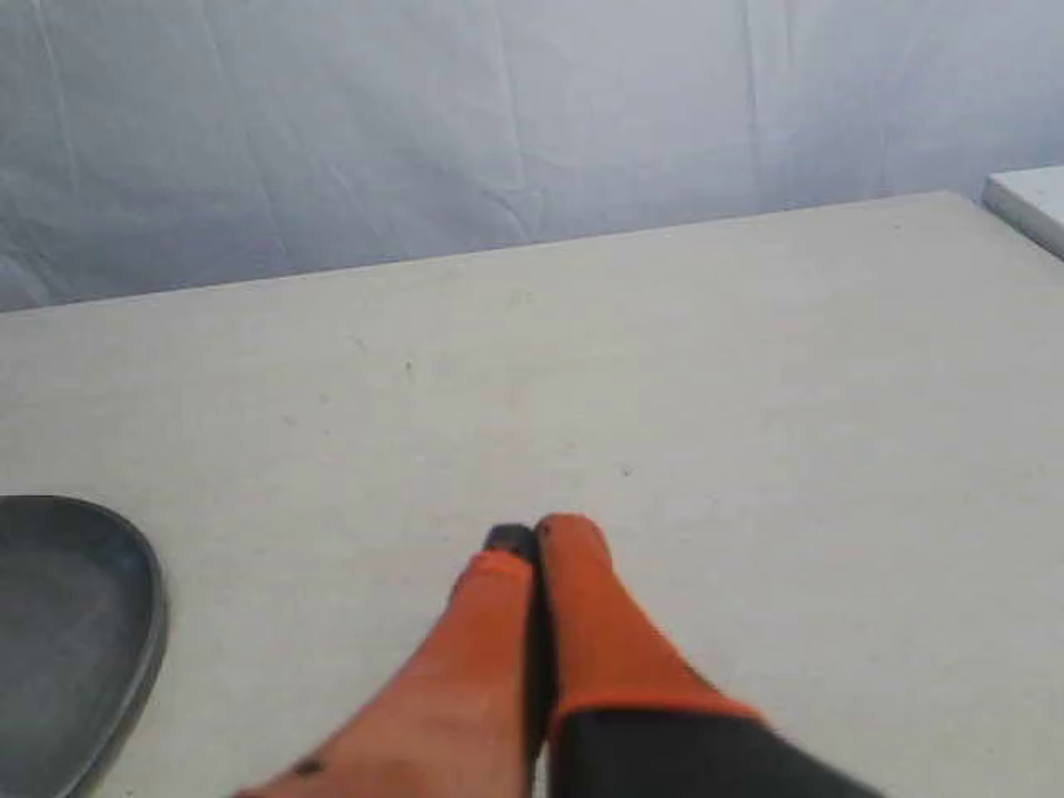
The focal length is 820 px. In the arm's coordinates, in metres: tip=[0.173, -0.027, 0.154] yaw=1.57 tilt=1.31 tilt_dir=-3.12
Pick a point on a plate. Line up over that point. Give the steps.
Plate: pixel (85, 639)
Going straight down, the gripper lands: below the image
Gap right in the image ≈ -0.200 m
Gap up in the image ≈ 0.140 m
Image right, in the arm's axes = (cos(yaw), sin(yaw)) = (cos(1.57), sin(1.57)) = (0.001, 1.000)
Image up, in the arm's axes = (-sin(yaw), cos(yaw)) = (-1.000, 0.001)
Move = gap right × image right + gap up × image up = -0.200 × (0.001, 1.000) + 0.140 × (-1.000, 0.001) = (-0.140, -0.200) m
Goal = tip + move = (0.173, -0.027) + (-0.140, -0.200) = (0.033, -0.227) m
Distance to move = √((-0.140)² + (-0.200)²) = 0.244 m
Lined up before the move (within 0.02 m)? 0.244 ≥ 0.02, so no
